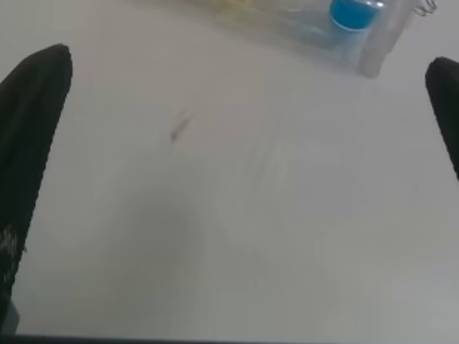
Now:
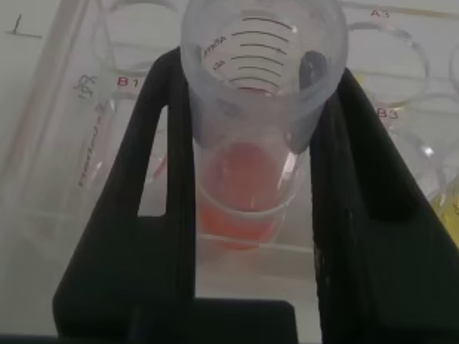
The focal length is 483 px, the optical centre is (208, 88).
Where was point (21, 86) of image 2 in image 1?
out of view
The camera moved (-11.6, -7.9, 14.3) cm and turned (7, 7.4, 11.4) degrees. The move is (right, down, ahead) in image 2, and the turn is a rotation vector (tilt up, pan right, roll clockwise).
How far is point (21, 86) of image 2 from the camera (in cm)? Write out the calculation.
Match in image 1: out of view, so can't triangulate
Depth by eye: about 21.5 cm
